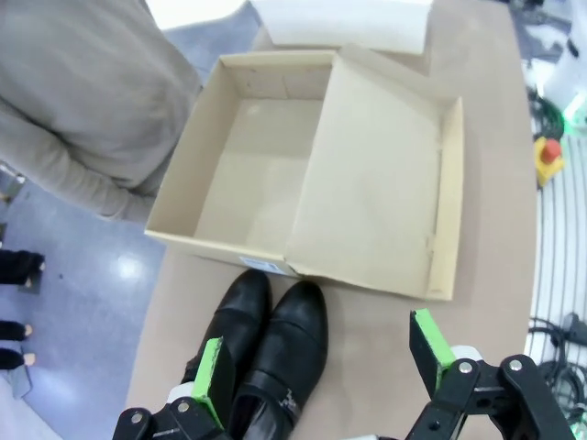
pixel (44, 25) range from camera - 33.2cm
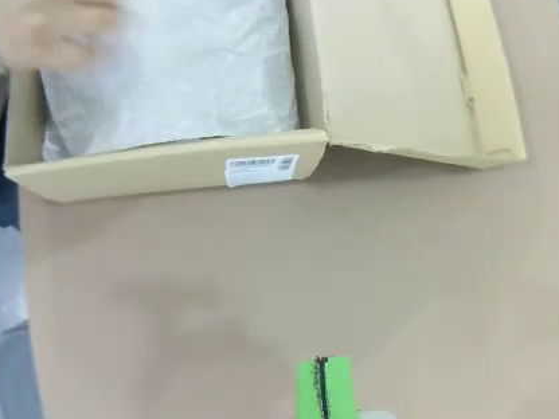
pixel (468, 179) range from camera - 44.2cm
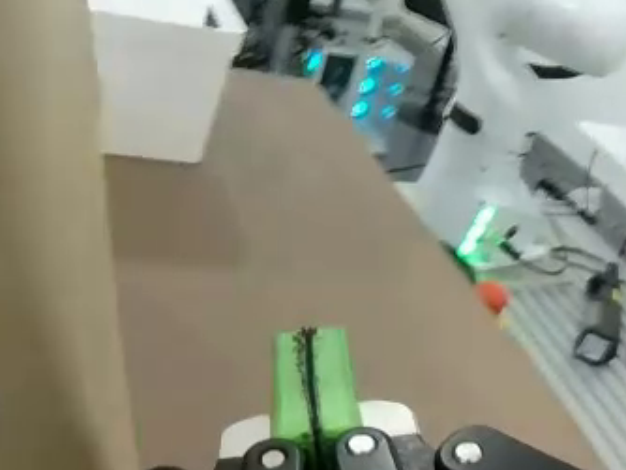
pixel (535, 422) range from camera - 47.6cm
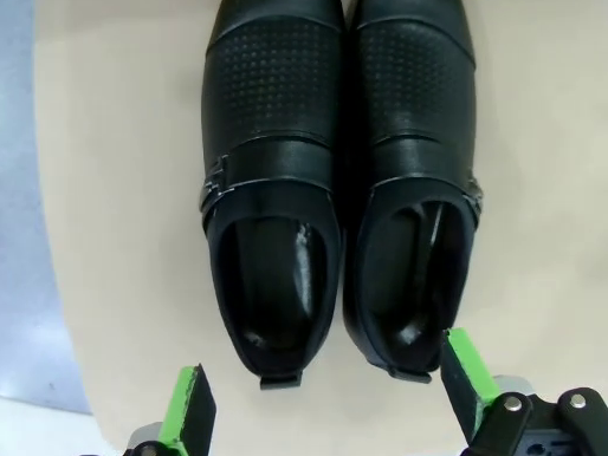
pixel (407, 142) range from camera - 21.0cm
